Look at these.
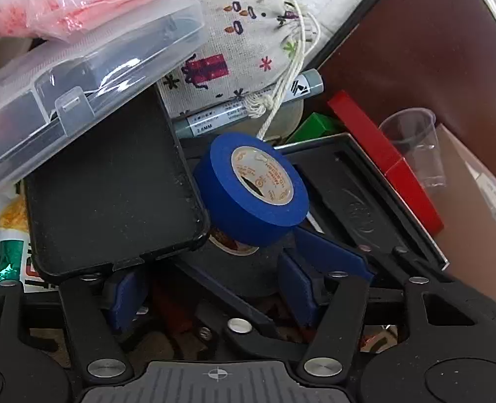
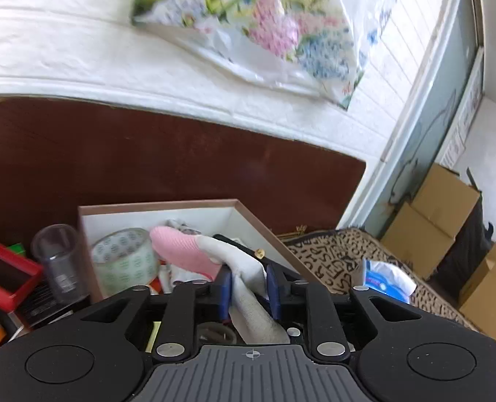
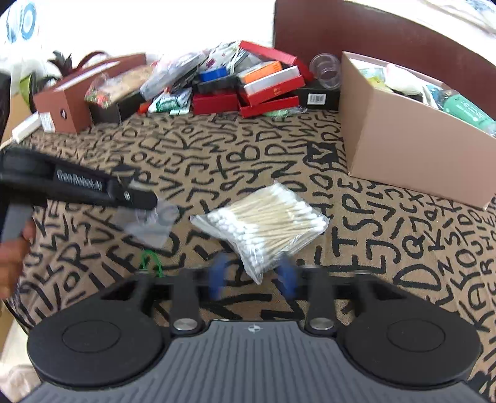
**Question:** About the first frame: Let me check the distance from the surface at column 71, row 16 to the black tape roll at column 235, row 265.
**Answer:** approx 126 mm

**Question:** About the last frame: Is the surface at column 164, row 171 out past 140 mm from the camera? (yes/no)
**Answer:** Yes.

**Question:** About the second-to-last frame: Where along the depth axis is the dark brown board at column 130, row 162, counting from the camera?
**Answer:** It's about 322 mm away.

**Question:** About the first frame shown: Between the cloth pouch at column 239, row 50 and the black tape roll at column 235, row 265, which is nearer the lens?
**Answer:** Looks like the black tape roll.

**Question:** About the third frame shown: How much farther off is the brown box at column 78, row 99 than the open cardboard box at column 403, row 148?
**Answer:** 114 mm behind.

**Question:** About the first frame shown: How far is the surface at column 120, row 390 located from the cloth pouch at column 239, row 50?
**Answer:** That's roughly 177 mm.

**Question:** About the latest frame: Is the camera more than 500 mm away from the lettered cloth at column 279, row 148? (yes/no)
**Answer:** No.

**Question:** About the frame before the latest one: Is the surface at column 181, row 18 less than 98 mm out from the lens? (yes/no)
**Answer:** No.

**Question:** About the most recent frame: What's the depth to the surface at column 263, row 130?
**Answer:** That's 351 mm.

